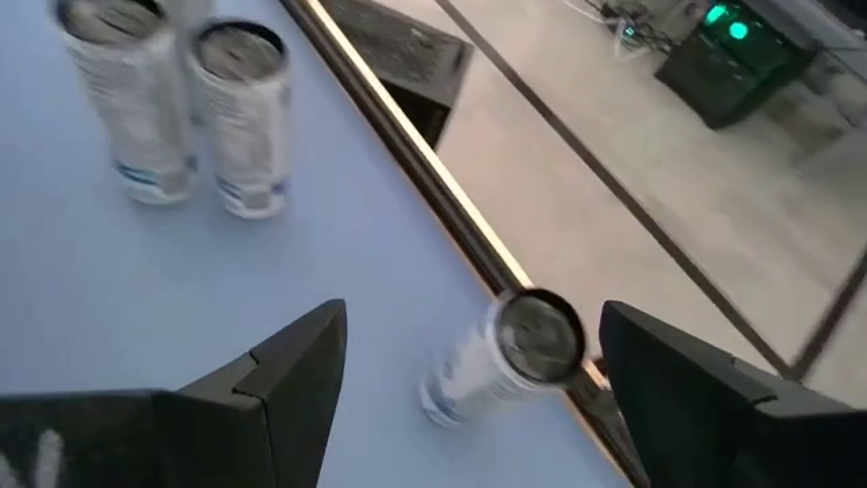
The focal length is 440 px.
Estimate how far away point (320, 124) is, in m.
0.452
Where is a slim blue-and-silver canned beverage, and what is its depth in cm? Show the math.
Location: (516, 357)
Edge pixels: (484, 317), (514, 399)
Apparent size = √((514 - 484)² + (399 - 317)²) = 87 px
Actual size ≈ 4.7 cm
Distance from the camera = focal length × actual size / apparent size = 440 × 4.7 / 87 = 23.8 cm
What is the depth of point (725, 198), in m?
2.015
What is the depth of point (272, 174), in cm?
33.6
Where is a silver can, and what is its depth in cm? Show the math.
Location: (115, 31)
Edge pixels: (96, 110), (179, 76)
Apparent size = √((179 - 96)² + (110 - 76)²) = 90 px
Actual size ≈ 5.4 cm
Distance from the camera = focal length × actual size / apparent size = 440 × 5.4 / 90 = 26.4 cm
